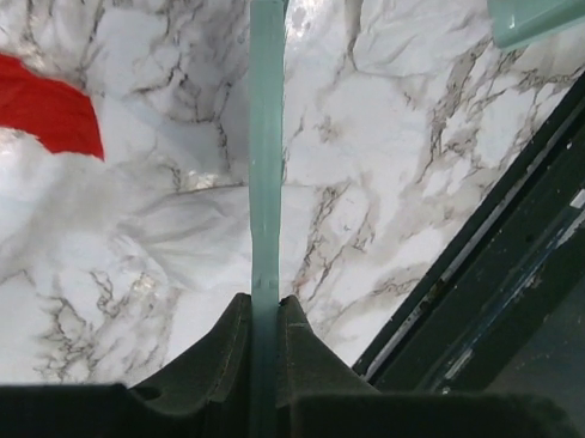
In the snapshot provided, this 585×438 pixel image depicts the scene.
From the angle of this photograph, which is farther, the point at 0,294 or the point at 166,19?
the point at 0,294

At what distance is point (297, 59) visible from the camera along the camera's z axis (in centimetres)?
26.5

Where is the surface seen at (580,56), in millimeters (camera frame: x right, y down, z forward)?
(200, -112, 331)

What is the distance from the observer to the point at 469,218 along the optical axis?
1.171 ft

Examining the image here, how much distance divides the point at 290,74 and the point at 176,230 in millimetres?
112

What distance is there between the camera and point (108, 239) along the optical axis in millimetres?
269

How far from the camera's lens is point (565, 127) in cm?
35.3

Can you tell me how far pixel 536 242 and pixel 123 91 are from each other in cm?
33.9

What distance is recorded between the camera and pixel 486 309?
1.331 feet

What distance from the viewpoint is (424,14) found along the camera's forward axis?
280 mm

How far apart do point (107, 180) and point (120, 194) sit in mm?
11

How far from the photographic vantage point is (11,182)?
0.786ft

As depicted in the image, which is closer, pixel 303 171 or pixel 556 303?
pixel 303 171

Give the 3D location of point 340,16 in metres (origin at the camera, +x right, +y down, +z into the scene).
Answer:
(0.026, -0.111, 0.264)

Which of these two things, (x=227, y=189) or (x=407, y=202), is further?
(x=407, y=202)

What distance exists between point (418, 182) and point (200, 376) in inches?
10.76

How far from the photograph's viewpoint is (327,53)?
10.61 inches

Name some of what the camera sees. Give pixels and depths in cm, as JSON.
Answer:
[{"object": "handle", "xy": [267, 132], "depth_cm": 14.6}, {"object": "red paper scrap", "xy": [11, 96], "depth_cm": 22.2}]
